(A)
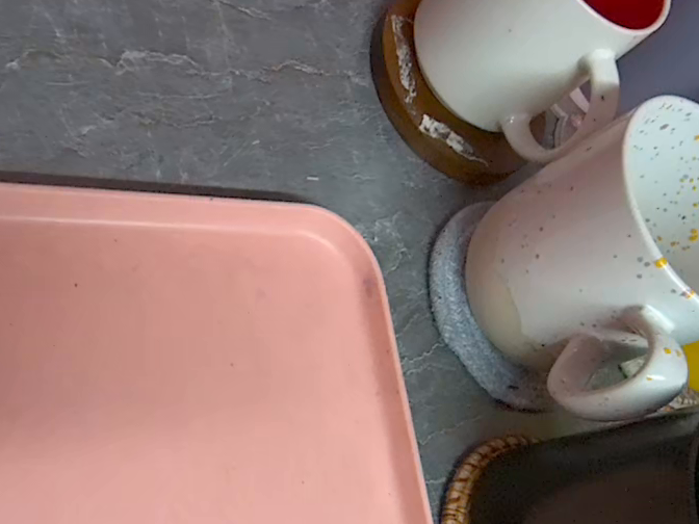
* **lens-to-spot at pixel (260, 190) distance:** 329 millimeters
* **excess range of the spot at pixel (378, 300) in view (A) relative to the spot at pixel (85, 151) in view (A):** 44 millimeters
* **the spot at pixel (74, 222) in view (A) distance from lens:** 265 millimeters
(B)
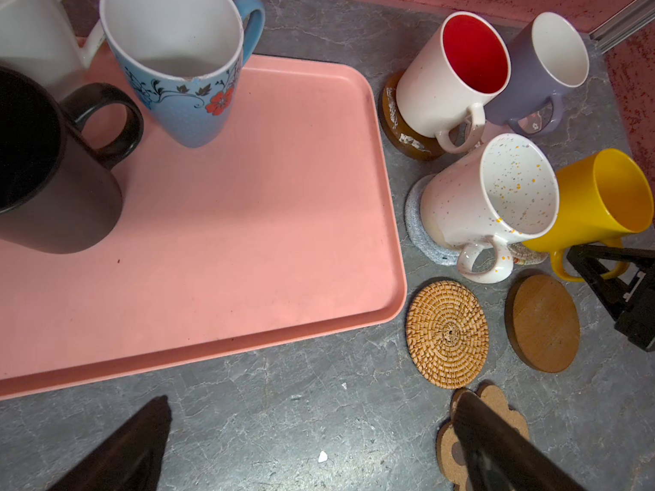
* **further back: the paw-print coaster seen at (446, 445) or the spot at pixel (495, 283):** The spot at pixel (495, 283)
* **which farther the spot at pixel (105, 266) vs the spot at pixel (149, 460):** The spot at pixel (105, 266)
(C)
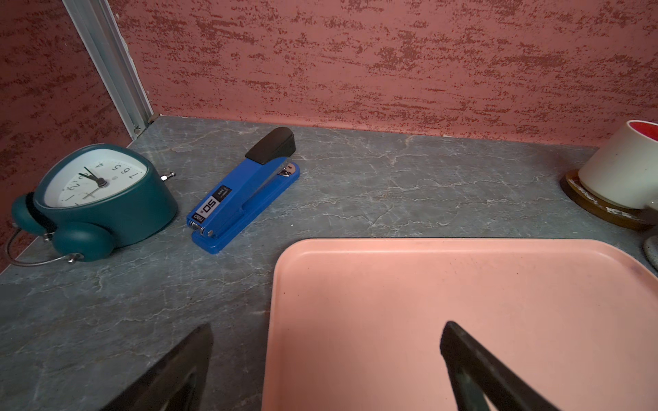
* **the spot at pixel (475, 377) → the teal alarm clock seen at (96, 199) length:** 269 millimeters
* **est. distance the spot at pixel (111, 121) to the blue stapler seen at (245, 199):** 315 millimeters
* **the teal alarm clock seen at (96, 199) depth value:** 190 millimeters
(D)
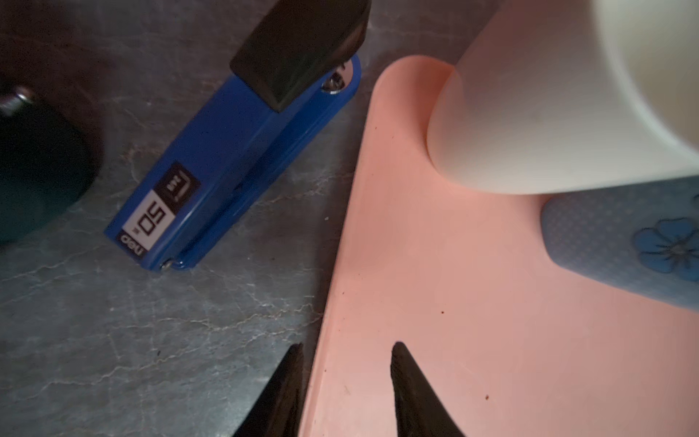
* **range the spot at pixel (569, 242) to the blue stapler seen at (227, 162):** 200 millimeters
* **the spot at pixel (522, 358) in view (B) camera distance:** 355 millimeters
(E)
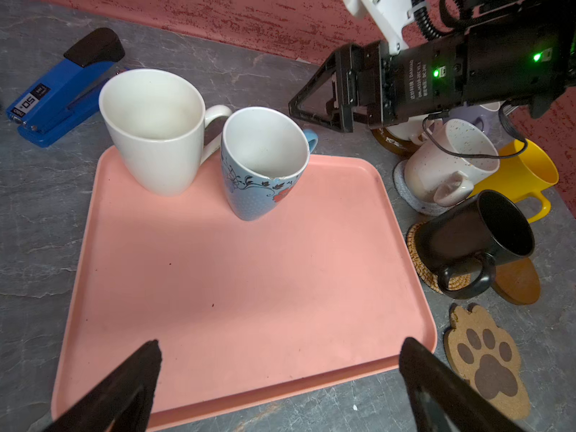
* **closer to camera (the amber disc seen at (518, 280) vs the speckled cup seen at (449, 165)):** The speckled cup
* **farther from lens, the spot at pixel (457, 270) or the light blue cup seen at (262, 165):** The spot at pixel (457, 270)
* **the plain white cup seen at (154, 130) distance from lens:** 258 millimeters
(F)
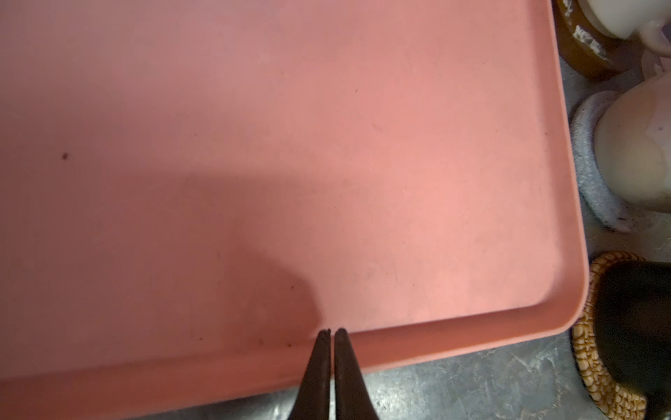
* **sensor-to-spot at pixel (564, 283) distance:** 146 millimeters
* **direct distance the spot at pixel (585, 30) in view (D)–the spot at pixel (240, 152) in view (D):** 112 millimeters
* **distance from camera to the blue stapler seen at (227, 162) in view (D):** 99 millimeters
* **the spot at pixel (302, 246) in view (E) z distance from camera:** 309 millimeters
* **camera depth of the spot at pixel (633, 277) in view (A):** 295 millimeters
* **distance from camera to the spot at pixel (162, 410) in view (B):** 88 millimeters
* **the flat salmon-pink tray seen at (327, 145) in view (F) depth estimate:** 116 millimeters
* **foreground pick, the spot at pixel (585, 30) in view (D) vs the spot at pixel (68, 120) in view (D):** The spot at pixel (585, 30) in view (D)
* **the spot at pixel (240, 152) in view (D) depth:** 100 millimeters
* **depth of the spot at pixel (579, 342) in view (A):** 321 millimeters
